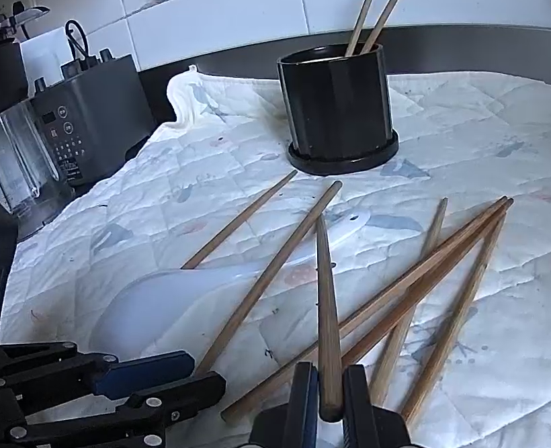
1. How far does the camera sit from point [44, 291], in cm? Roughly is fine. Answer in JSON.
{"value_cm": 33}
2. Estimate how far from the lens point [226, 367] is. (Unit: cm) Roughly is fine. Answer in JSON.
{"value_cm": 21}
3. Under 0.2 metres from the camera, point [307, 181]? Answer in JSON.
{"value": false}
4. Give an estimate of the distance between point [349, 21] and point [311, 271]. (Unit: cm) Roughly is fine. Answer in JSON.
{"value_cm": 39}
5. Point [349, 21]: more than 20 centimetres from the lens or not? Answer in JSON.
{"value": true}
